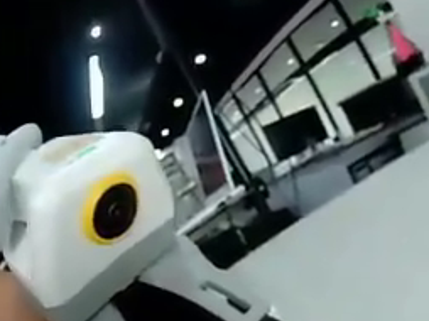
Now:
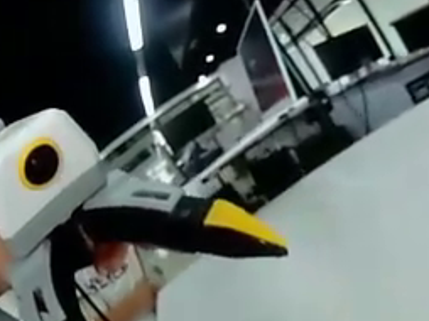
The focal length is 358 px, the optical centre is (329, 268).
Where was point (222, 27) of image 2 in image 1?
[178, 102]
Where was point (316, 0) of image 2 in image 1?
[270, 79]
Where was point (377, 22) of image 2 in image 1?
[325, 102]
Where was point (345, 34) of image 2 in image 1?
[294, 114]
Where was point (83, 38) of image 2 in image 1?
[48, 99]
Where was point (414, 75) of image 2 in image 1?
[356, 156]
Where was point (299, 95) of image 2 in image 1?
[237, 183]
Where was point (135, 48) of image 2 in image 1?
[96, 116]
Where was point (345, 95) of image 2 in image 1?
[284, 180]
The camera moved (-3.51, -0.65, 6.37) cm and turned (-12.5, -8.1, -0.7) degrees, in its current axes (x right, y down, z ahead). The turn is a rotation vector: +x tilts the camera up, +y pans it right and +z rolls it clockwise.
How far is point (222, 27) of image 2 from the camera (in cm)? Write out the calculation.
Match in image 1: (178, 102)
Lens distortion: too large to triangulate
Depth by eye ≈ 353.2 cm
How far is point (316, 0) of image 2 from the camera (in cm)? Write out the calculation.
Match in image 1: (270, 79)
Lens distortion: too large to triangulate
Depth by eye ≈ 334.1 cm
